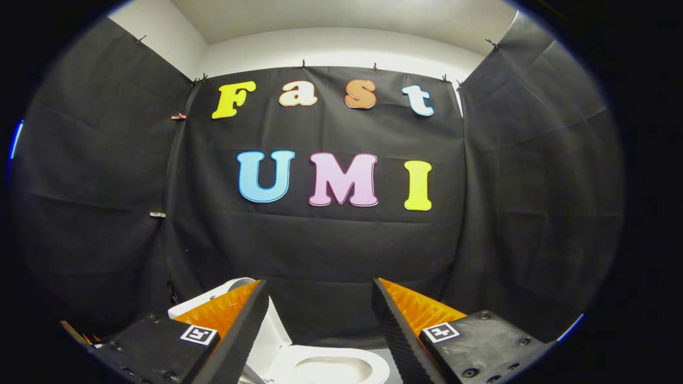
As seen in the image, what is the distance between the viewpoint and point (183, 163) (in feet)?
3.655

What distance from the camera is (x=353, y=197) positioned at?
1127 millimetres

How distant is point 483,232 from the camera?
104.1 centimetres

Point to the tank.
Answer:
(205, 297)

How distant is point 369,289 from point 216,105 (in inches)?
72.04

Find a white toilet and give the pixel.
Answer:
[328, 372]

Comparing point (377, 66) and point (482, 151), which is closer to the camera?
point (482, 151)

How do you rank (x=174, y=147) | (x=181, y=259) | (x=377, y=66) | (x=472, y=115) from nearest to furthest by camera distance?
(x=181, y=259)
(x=174, y=147)
(x=472, y=115)
(x=377, y=66)

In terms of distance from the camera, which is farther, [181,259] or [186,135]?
[186,135]

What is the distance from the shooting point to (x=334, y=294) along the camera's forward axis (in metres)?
1.016

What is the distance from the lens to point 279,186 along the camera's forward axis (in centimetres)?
110.9

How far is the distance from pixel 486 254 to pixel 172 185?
1.976 m

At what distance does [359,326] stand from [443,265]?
0.649 meters

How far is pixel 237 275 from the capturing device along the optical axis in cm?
99.0

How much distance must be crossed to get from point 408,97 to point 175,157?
183.1 cm

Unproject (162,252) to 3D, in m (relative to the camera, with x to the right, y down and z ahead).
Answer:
(-1.104, 0.427, 0.927)

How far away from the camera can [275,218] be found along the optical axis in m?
1.052

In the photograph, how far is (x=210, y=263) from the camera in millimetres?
988

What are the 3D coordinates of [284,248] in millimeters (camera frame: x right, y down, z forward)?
(-288, 337, 1029)
